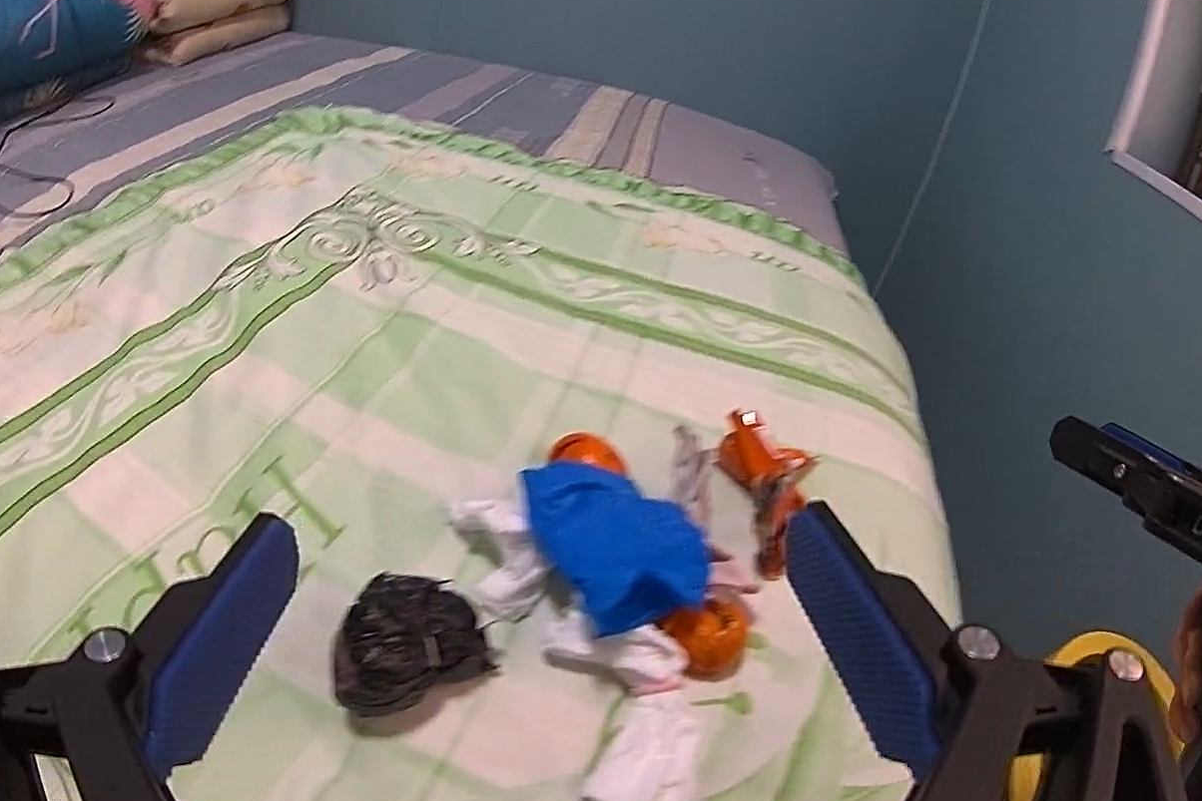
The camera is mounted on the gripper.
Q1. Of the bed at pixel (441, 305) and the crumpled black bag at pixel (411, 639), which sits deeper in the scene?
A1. bed

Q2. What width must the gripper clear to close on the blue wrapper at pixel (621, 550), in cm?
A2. 8.1

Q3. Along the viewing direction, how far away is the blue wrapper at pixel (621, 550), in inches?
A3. 12.0

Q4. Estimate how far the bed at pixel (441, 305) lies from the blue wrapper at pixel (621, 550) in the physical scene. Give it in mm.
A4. 324

